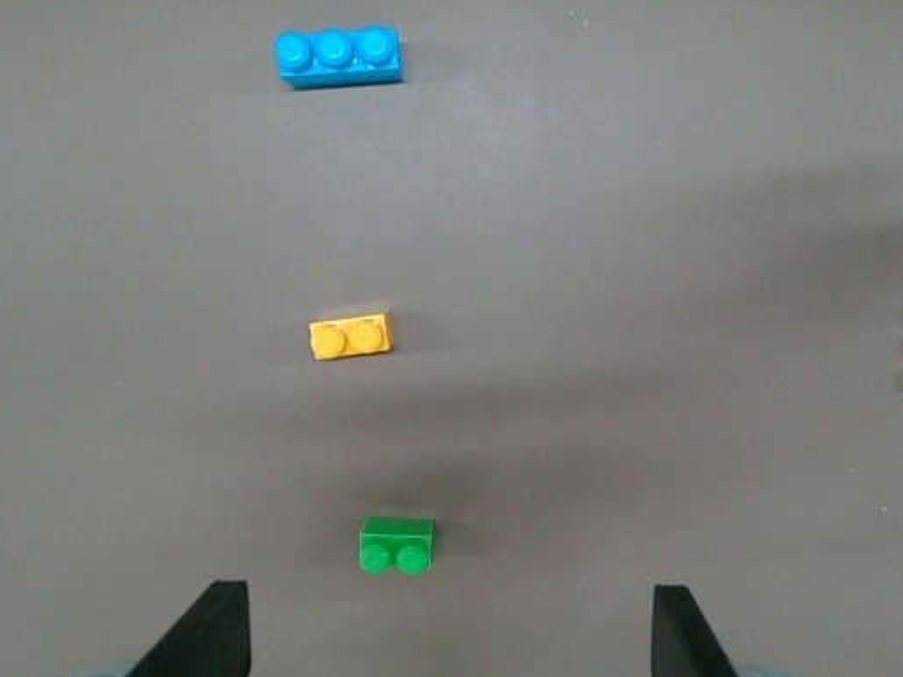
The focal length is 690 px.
the yellow block height off gripper centerline, wrist view (cm) = 3.3 up
the yellow block distance along gripper axis (cm) = 40.2
required lateral move for the yellow block = left
